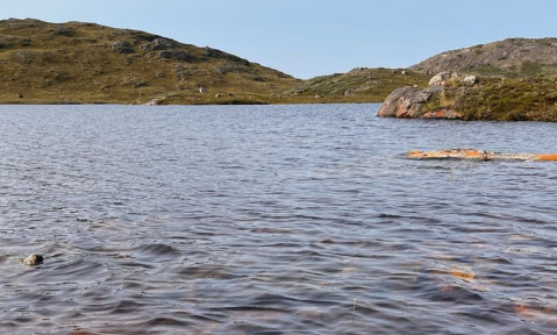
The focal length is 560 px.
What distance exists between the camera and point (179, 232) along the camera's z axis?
15.1m

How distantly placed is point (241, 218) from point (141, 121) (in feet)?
194

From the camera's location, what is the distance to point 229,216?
1694cm

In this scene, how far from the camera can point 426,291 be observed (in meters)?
10.0

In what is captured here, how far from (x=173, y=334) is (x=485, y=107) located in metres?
60.9

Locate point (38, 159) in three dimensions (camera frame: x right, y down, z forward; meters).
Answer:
(-13.75, -0.42, 32.02)

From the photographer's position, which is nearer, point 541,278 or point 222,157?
point 541,278

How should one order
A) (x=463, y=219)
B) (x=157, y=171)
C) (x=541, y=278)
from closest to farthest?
(x=541, y=278) < (x=463, y=219) < (x=157, y=171)

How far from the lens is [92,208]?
1847 centimetres

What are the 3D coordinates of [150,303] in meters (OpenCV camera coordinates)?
(-2.25, 2.38, 9.68)

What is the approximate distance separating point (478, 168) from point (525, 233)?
42.1 ft

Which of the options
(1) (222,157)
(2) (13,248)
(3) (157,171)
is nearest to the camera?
(2) (13,248)

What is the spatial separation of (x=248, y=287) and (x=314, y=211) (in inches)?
289

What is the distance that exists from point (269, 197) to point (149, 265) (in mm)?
8525

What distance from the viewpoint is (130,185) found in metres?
23.2

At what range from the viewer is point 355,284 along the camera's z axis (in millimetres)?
10540

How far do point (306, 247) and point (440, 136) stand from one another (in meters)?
34.5

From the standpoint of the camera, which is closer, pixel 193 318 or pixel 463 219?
pixel 193 318

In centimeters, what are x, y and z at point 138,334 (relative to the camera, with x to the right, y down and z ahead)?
(-211, 252, 830)

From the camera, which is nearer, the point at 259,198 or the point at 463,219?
the point at 463,219

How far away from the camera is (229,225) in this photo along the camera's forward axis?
1583 centimetres

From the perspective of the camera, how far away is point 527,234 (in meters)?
14.0

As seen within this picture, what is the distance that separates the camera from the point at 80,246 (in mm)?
13765
